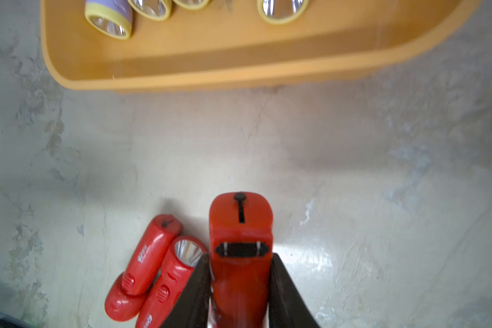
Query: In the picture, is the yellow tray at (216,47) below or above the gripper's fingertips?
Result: Above.
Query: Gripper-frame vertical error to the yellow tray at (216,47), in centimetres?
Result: Up 10.4 cm.
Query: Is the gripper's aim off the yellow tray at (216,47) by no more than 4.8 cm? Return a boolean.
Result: False
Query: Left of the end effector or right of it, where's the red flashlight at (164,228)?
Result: Left.
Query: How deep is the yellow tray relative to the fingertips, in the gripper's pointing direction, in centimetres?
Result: About 18.1 cm.
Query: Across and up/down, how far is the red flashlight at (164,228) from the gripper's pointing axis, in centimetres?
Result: Left 8.5 cm; down 6.7 cm.
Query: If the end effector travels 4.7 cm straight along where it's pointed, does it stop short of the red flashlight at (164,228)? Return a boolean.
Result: True
